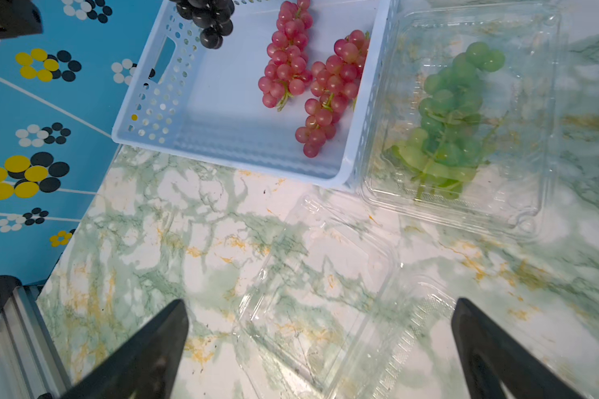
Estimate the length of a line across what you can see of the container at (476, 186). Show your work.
True span ~ 22.1 cm
Edges: (448, 224), (492, 4)
Apparent span = sqrt((492 - 448)**2 + (224 - 4)**2) = 224 px
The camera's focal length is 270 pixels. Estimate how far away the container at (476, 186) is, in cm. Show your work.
Depth = focal length * true span / apparent span = 270 * 22.1 / 224 = 26.6 cm
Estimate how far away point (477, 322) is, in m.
0.077
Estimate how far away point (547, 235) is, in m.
0.217
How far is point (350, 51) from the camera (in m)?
0.287
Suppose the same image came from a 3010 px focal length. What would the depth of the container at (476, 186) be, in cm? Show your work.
Depth = focal length * true span / apparent span = 3010 * 22.1 / 224 = 297.0 cm
